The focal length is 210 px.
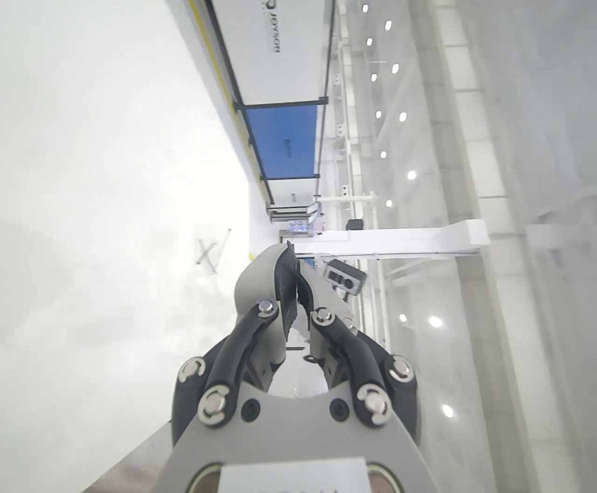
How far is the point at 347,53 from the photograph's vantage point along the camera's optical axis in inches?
171.43

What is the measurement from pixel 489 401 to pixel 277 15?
3.60 metres

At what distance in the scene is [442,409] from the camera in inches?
100.92

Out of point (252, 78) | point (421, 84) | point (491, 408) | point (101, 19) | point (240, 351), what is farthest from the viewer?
point (421, 84)

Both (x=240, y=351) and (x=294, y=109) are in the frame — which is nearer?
(x=240, y=351)

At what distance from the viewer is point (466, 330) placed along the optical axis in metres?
2.26

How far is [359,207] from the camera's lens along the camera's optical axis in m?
4.16

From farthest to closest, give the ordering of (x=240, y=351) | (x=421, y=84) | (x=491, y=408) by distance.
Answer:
(x=421, y=84) > (x=491, y=408) > (x=240, y=351)

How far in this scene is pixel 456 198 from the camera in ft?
8.01

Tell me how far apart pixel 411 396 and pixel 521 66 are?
337.0 cm

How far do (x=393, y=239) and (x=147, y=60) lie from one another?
2605 mm

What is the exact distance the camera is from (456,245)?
2.05 m

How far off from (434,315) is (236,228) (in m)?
3.10

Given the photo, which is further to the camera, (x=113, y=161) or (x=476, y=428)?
(x=476, y=428)

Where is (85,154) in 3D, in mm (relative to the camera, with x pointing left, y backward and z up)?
(177, -180, 79)

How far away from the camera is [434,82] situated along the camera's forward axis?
274.6 centimetres

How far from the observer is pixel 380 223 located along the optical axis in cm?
395.6

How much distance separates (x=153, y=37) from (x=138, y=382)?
41.8 cm

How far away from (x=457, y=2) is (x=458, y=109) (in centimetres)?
162.5

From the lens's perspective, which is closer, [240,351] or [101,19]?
[240,351]

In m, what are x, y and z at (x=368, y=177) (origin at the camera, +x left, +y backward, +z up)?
(-1.597, -4.142, 1.371)

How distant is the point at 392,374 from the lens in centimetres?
6.7

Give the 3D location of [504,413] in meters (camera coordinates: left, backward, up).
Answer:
(-1.990, -1.901, -1.533)
